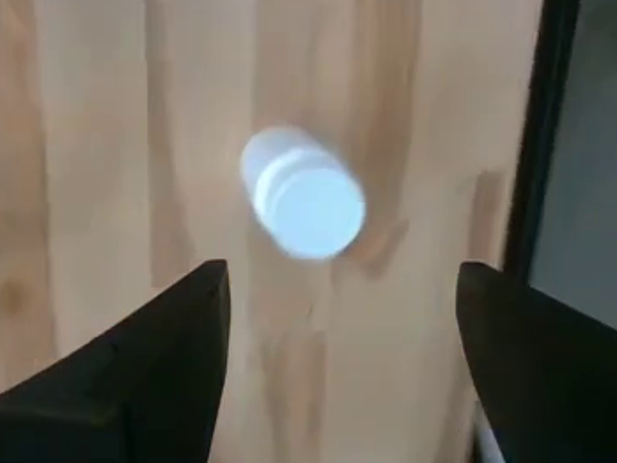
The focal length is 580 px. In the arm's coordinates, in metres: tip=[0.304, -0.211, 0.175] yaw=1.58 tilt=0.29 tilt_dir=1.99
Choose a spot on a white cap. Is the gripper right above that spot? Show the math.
White cap: at (307, 196)
Where the gripper would land: (217, 143)
Offset right in the image ≈ 0.022 m
Offset up in the image ≈ -0.008 m
Image right, in the arm's axes = (cos(yaw), sin(yaw)) = (cos(1.58), sin(1.58)) = (-0.009, 1.000)
Image up, in the arm's axes = (-sin(yaw), cos(yaw)) = (-1.000, -0.009)
Move = offset right × image right + offset up × image up = 0.022 × (-0.009, 1.000) + (-0.008) × (-1.000, -0.009) = (0.008, 0.022) m
Goal = tip + move = (0.304, -0.211) + (0.008, 0.022) = (0.312, -0.189) m
Length of the move = √(0.008² + 0.022²) = 0.023 m
Lined up (within 0.02 m)? 0.023 ≥ 0.02, so no
